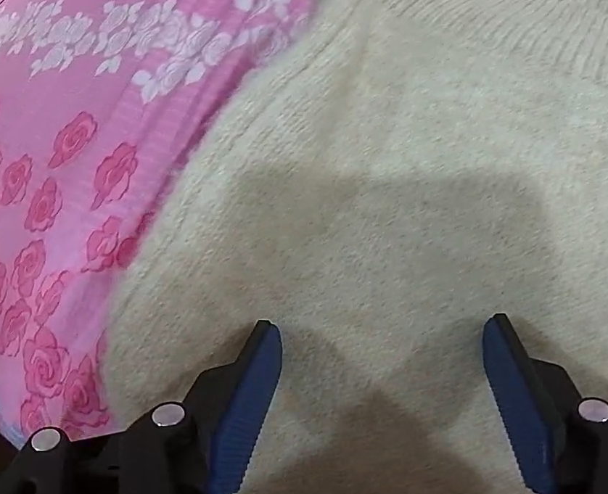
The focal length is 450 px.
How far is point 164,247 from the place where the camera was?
0.119 meters

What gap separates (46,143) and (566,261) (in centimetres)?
27.4

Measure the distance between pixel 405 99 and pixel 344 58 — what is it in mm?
25

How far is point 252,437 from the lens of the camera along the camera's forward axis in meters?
0.092

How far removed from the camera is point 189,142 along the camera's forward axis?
0.199 metres

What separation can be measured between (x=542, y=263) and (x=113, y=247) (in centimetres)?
17.5

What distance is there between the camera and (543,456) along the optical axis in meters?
0.064

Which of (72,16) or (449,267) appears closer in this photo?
(449,267)

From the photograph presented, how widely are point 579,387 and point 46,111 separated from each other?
0.311 m

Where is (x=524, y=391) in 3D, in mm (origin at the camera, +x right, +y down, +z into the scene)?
(43, 30, 79)

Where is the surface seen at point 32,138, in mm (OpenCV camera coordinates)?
(-179, -64, 244)

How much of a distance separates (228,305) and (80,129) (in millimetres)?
173

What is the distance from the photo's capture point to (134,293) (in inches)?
4.68

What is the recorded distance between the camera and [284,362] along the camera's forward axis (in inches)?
4.92

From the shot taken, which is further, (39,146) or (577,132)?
(39,146)

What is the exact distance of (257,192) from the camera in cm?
12.6

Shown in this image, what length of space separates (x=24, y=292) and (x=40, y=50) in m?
0.192

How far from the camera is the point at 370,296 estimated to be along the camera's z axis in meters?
0.125

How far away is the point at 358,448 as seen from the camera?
0.373 ft

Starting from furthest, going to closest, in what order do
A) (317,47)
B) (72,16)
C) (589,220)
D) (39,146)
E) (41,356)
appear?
(72,16) → (39,146) → (41,356) → (317,47) → (589,220)

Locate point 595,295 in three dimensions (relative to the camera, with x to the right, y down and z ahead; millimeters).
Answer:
(80, 15, 105)

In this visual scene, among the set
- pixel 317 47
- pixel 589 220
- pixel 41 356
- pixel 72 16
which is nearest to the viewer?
pixel 589 220
